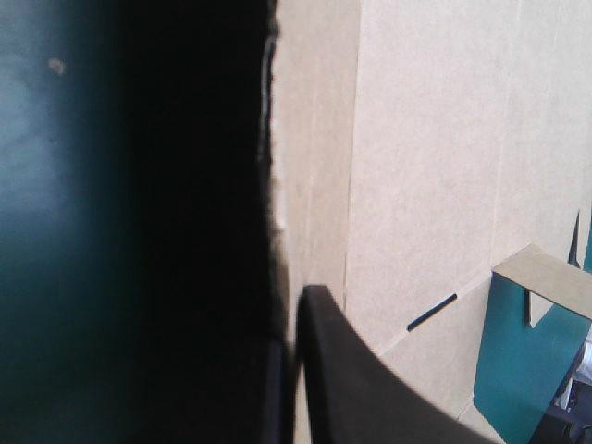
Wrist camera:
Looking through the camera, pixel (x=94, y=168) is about 11 cm away.
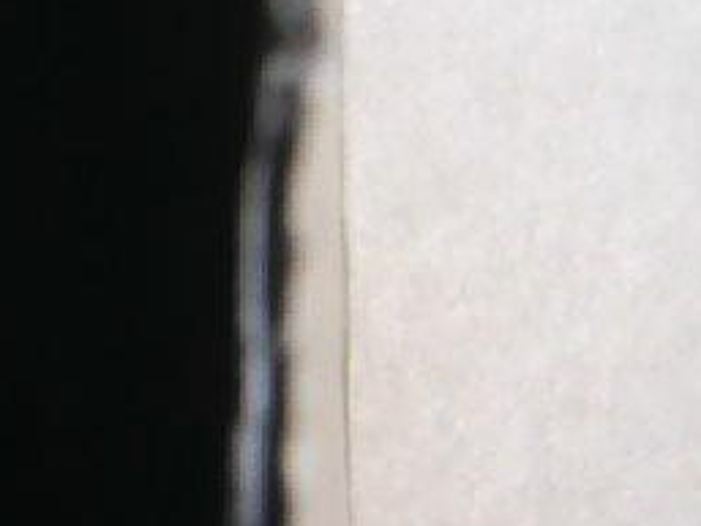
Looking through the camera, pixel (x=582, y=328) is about 17 cm away.
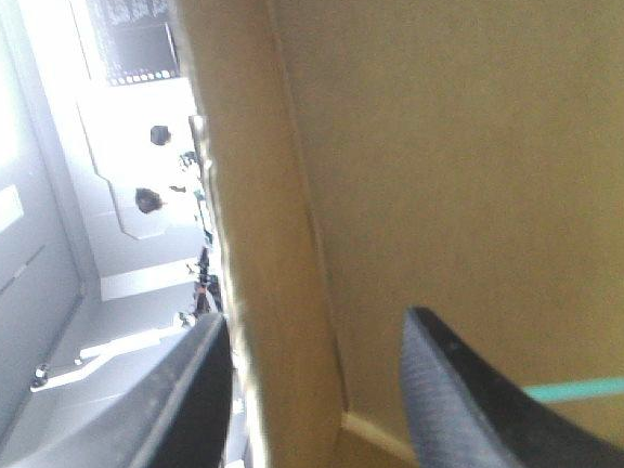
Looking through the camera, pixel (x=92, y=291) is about 449 cm away.
